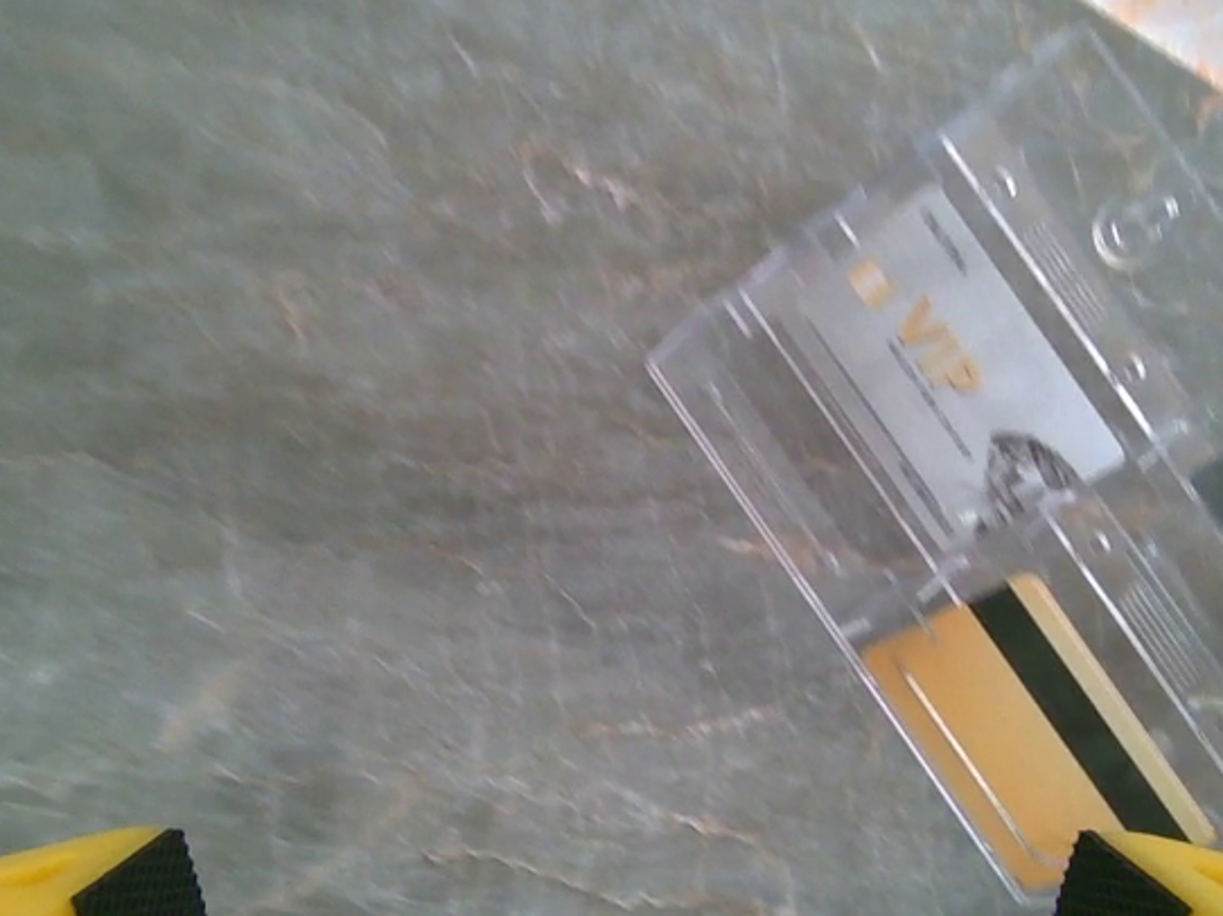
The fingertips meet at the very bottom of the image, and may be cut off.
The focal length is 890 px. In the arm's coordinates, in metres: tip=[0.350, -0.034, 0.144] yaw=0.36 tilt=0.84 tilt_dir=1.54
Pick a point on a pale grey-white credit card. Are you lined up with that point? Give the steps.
Pale grey-white credit card: pixel (957, 382)
Going straight down, the gripper lands at: (423, 848)
Offset right in the image ≈ 0.125 m
Offset up in the image ≈ 0.116 m
Image right, in the arm's axes = (cos(yaw), sin(yaw)) = (cos(0.36), sin(0.36)) = (0.936, 0.352)
Image up, in the arm's axes = (-sin(yaw), cos(yaw)) = (-0.352, 0.936)
Move = offset right * image right + offset up * image up = 0.125 * (0.936, 0.352) + 0.116 * (-0.352, 0.936) = (0.076, 0.153) m
Target = tip + move = (0.350, -0.034) + (0.076, 0.153) = (0.426, 0.119) m
Distance to move = sqrt(0.076^2 + 0.153^2) = 0.171 m
Lined up (within 0.02 m)? 0.171 >= 0.02, so no
